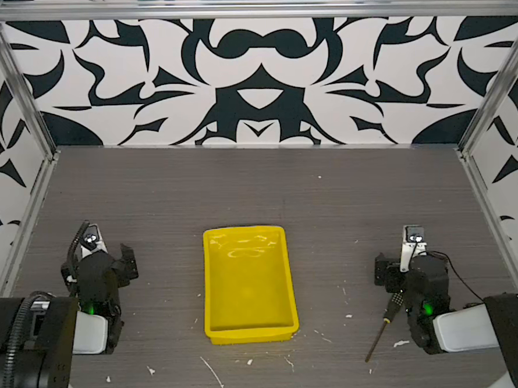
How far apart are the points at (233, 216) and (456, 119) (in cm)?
67.0
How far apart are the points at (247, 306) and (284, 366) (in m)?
0.14
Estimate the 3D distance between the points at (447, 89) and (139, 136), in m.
0.84
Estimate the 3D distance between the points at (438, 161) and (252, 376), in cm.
78.7
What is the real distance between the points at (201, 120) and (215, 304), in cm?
52.4
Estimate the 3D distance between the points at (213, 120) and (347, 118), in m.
0.37
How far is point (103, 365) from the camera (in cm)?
85.2
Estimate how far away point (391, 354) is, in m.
0.88
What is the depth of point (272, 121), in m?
1.22
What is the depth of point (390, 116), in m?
1.21
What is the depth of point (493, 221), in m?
1.13
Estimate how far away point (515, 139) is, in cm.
107.2
